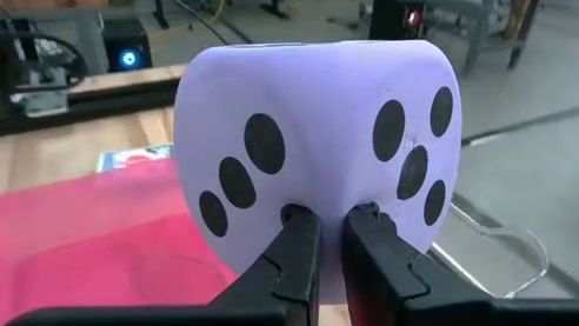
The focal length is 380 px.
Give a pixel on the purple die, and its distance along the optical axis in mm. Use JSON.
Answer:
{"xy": [319, 140], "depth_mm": 89}

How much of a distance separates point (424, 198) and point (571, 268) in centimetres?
165.7

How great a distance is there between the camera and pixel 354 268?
9.0 centimetres

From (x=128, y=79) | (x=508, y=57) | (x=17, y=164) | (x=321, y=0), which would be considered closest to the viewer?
(x=17, y=164)

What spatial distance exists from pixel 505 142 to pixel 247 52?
237.7cm

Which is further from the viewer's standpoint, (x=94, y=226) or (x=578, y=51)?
(x=578, y=51)

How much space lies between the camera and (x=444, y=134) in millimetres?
120

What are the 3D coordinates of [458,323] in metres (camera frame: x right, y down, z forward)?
(0.021, 0.020, 0.047)

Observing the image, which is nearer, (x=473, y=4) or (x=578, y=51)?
(x=473, y=4)

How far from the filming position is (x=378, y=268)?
72 millimetres

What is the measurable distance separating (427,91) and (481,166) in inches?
80.50

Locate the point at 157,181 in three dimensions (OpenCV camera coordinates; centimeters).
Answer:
(-13.3, 1.9, 38.7)

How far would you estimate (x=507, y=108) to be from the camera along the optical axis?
248.5 cm

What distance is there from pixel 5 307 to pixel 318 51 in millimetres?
353

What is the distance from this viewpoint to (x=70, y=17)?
1.42m

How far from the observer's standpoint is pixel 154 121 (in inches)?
22.75

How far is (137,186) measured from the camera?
0.38 metres

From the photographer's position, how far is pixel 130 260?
359mm
